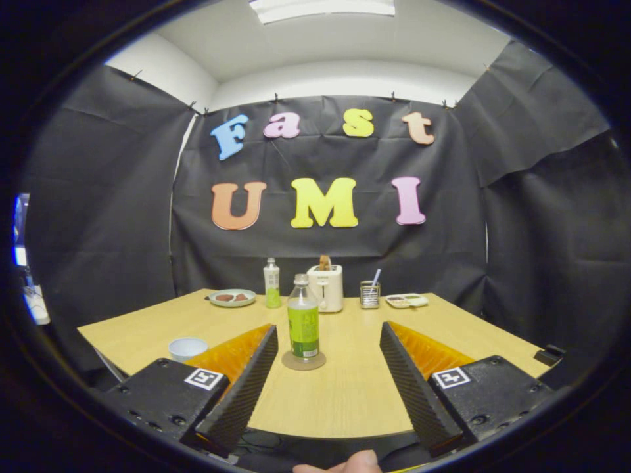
From the viewpoint of this photo, the small tray near <405, 300> is 73.7 cm away.
Comparing the round coaster near <303, 363> with the spot at <419, 279>, the object at greater depth is the spot at <419, 279>.
Looking at the wooden table near <351, 387> and the white toaster near <325, 287>, the one further back is the white toaster.
